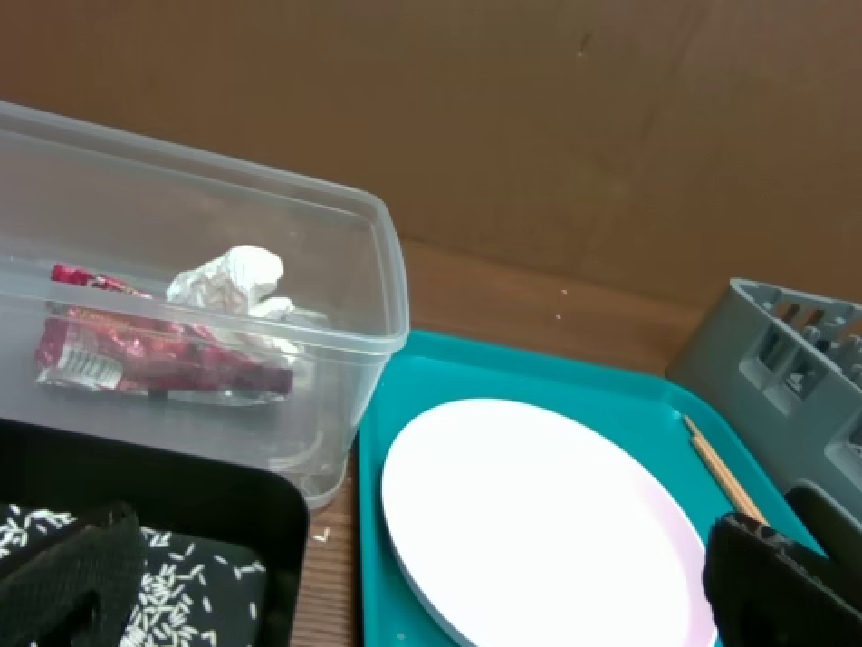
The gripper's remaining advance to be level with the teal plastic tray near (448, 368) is 12 inches.
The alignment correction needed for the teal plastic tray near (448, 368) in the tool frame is 1 inch right and 6 inches down.
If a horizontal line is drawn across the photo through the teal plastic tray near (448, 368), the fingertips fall below it.
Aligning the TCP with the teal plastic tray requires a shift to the right.
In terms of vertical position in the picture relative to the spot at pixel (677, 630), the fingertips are further up.
